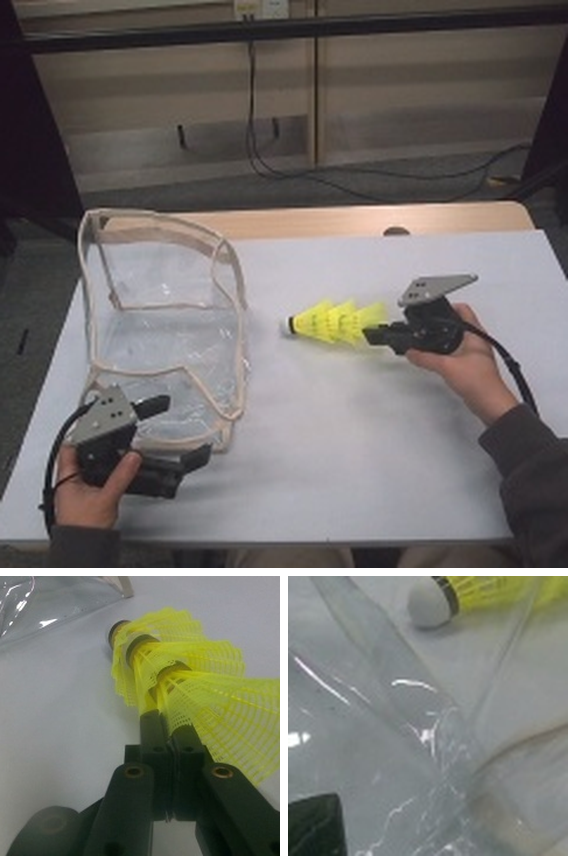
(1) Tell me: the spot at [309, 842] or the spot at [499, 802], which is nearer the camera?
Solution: The spot at [309, 842].
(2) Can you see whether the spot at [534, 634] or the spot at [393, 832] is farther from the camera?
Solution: The spot at [534, 634].
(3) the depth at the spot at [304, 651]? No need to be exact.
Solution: About 11 inches.
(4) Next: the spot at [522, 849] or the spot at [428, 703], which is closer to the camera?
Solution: The spot at [522, 849].
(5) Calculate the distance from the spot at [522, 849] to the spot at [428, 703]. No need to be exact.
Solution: About 4 inches.
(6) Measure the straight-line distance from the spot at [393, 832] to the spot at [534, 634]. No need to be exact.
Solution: About 6 inches.
